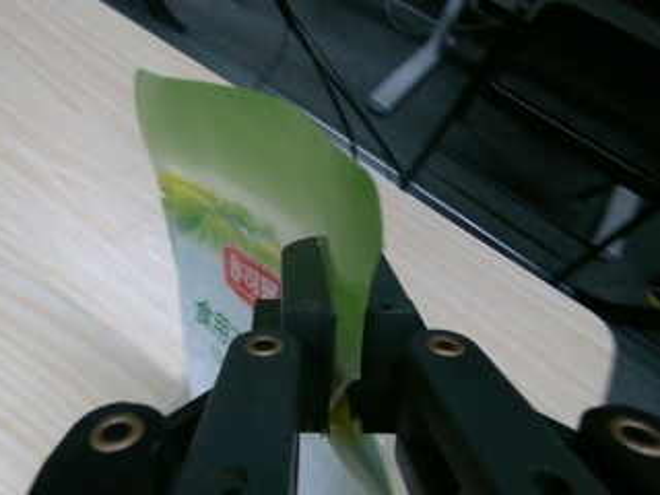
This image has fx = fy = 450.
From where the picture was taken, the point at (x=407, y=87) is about 4.8 ft away.
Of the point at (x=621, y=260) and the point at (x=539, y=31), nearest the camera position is the point at (x=539, y=31).
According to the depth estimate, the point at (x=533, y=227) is 4.3 ft from the camera.
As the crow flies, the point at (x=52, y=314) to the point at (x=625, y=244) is 5.0 ft.
